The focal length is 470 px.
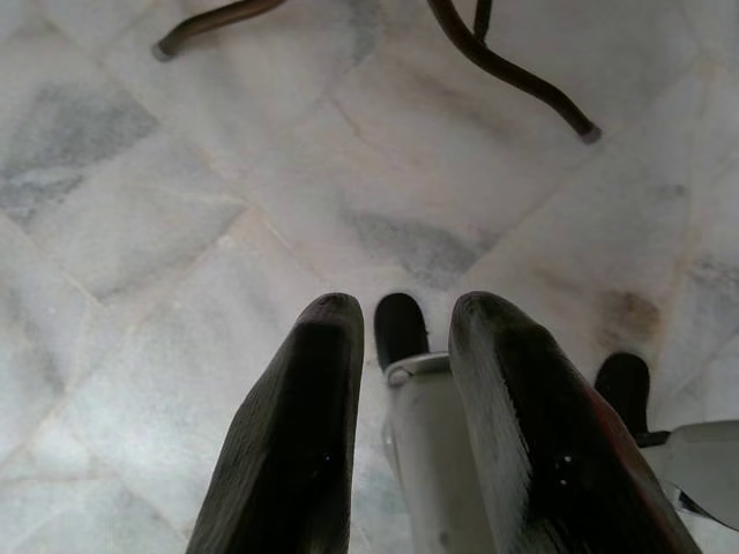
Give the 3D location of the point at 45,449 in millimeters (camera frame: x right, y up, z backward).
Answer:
(-462, -244, -656)

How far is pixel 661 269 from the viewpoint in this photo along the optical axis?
2.200 ft

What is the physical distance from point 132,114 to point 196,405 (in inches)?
17.05

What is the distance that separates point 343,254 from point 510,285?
24.1 centimetres

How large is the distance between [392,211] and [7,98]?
59.2cm

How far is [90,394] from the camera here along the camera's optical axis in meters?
0.66

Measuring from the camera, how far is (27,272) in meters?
0.67

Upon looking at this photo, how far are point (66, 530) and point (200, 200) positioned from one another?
0.50 m

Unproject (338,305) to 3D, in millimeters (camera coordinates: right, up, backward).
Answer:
(-7, -5, -88)

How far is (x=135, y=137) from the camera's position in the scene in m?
0.68

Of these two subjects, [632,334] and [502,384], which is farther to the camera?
[632,334]

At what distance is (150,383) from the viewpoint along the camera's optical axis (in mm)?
658

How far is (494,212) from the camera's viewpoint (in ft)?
2.20

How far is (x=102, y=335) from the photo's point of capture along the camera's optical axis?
0.66 m

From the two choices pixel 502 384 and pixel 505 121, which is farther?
pixel 505 121

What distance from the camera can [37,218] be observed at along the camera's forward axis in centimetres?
67.5

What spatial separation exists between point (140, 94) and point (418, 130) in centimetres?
41.2

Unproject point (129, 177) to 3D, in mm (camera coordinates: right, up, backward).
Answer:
(-354, 144, -677)

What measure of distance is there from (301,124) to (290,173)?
0.07 meters

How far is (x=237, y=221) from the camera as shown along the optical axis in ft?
2.20
